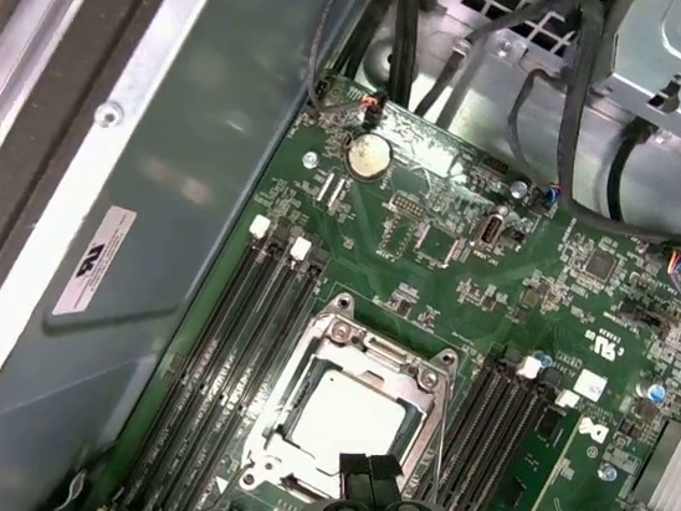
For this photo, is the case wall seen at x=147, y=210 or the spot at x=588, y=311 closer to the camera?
the case wall seen at x=147, y=210
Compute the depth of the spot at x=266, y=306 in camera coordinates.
about 22.9 cm
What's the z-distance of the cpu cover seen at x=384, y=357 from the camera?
about 22.6 cm
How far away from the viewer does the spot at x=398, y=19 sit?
about 25.0 cm
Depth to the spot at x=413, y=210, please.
about 23.7 cm
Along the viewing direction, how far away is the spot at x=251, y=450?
about 22.6 cm
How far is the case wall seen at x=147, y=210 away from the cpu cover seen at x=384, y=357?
about 13.0 cm
